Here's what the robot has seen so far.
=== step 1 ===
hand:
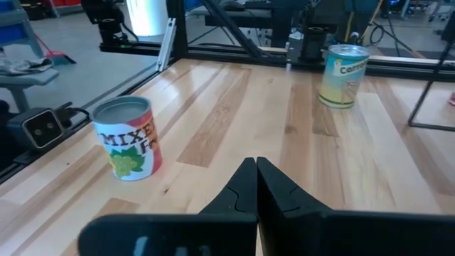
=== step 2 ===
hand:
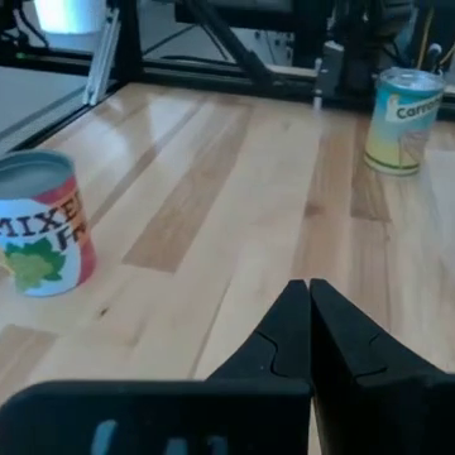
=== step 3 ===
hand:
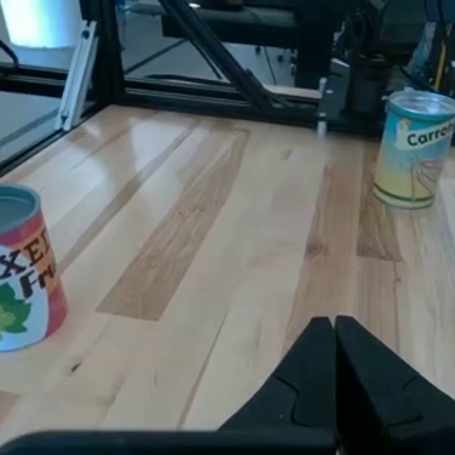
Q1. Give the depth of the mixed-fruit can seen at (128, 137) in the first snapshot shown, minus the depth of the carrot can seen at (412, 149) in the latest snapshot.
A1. -18.9 cm

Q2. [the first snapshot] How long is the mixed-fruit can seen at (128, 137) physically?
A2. Roughly 10.2 cm

